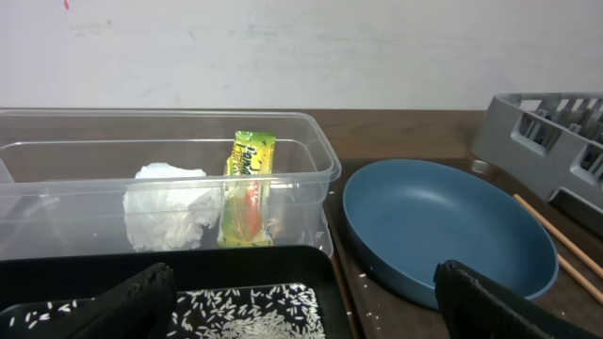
Which way to the tissue from the tool tip, left or right?
Left, no doubt.
The brown tray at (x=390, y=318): how far in front of the fingers, along the direction the hand points (m)? A rough figure will do.
Still 0.10 metres.
For a straight-on approach to the brown tray, what lateral and vertical repositioning does the gripper need first (m)? A rough figure will do.
Roughly 0.07 metres right and 0.15 metres down.
